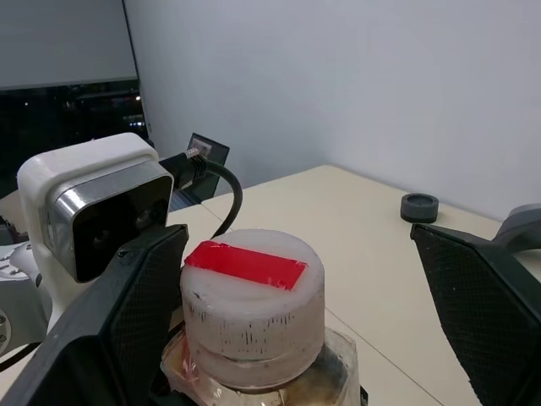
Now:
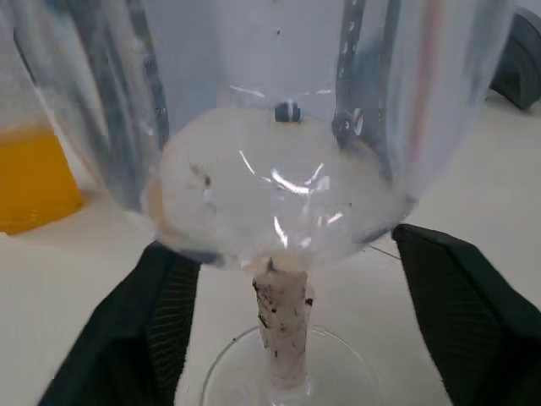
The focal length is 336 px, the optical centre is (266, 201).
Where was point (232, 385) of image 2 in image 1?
out of view
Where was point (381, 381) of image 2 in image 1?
out of view
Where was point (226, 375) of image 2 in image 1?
out of view
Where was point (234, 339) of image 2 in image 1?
out of view
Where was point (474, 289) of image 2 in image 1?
on the gripper
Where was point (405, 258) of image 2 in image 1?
on the gripper
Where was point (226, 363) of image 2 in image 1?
out of view
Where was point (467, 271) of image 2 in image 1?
on the gripper
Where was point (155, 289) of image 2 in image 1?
on the gripper
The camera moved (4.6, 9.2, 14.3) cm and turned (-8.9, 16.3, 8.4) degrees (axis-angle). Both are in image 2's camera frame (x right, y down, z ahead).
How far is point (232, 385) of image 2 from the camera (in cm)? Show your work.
In image 1: out of view, so can't triangulate
Estimated depth ~ 12.8 cm
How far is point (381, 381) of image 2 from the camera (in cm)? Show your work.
In image 1: out of view, so can't triangulate
Estimated depth ~ 12.0 cm
